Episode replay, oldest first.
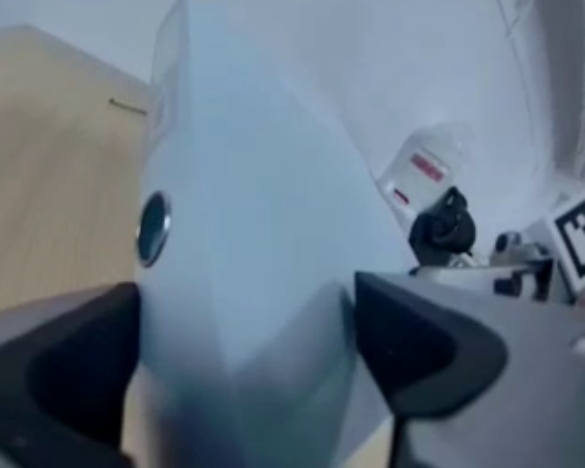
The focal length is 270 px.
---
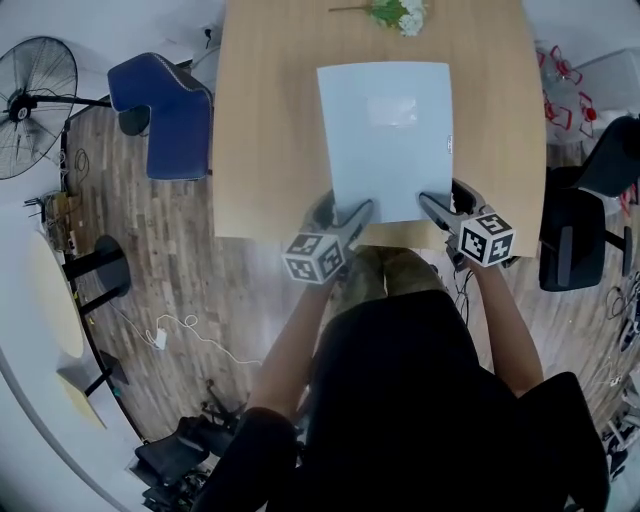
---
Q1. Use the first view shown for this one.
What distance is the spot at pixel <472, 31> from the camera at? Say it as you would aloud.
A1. One thousand one hundred thirty-two millimetres

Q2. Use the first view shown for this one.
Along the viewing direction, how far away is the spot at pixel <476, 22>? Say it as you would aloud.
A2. One thousand one hundred three millimetres

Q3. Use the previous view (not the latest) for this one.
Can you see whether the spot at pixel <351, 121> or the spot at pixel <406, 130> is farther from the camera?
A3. The spot at pixel <406, 130>

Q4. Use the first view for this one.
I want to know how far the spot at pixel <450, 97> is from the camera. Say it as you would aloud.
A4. One thousand three hundred sixty-seven millimetres

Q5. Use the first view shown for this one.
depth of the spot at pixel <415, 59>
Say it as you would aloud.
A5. One thousand eighty-two millimetres

